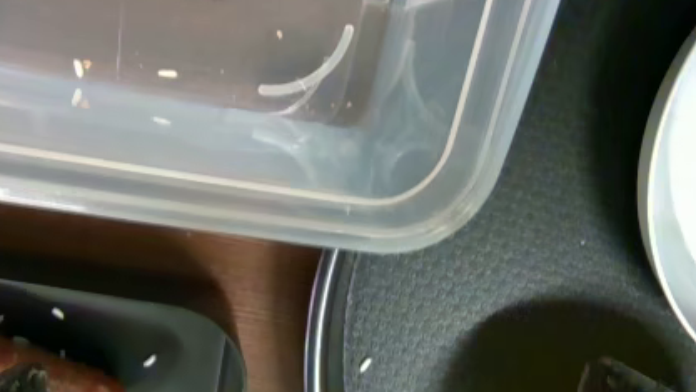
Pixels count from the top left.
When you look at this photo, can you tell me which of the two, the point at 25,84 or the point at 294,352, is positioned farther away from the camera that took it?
Looks like the point at 294,352.

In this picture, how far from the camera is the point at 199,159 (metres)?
Roughly 0.191 meters.

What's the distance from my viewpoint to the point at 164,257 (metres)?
Looks like 0.201 meters.

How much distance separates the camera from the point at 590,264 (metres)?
The camera is 0.218 meters from the point at 590,264.

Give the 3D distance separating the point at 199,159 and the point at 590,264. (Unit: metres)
That's roughly 0.156 meters.

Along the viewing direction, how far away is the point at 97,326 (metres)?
Close to 0.200 meters.

